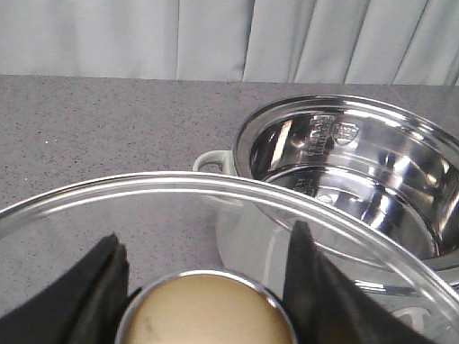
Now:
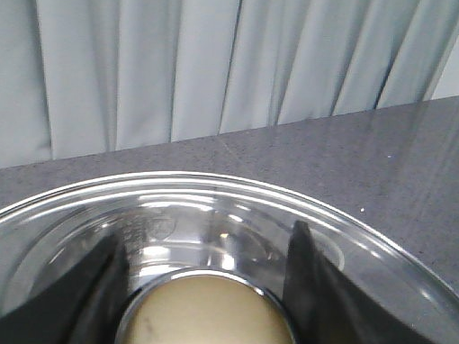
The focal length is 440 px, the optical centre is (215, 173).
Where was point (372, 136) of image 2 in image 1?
out of view
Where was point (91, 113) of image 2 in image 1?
[283, 44]
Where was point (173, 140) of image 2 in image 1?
[347, 82]
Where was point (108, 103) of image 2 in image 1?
[299, 37]
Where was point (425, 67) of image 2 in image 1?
out of view
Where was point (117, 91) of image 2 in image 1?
[310, 27]
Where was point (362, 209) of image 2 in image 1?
out of view
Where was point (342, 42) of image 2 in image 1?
out of view
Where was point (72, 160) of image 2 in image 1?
[257, 84]
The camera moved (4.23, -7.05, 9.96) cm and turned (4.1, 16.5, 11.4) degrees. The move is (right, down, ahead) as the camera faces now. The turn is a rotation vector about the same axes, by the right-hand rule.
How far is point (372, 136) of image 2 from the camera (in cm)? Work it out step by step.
In image 1: out of view, so can't triangulate
Depth by eye ≈ 85.3 cm
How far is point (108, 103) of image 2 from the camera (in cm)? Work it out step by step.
In image 1: (299, 37)
Lens distortion: small
Without the rotation = (299, 37) rotated by (-4.1, -16.5, -11.4) degrees = (147, 70)
Disparity in x = 147 − 108 = 39 px
Pixels from centre = 147 − 215 = -68 px
Depth = (focal length × move right − pixels from centre × move ahead) ÷ disparity = (440 × 4.23 − (-68) × 9.96) ÷ 39 = (1861.2 − (-677.28)) ÷ 39 = 2538.48 ÷ 39 = 65.1 cm
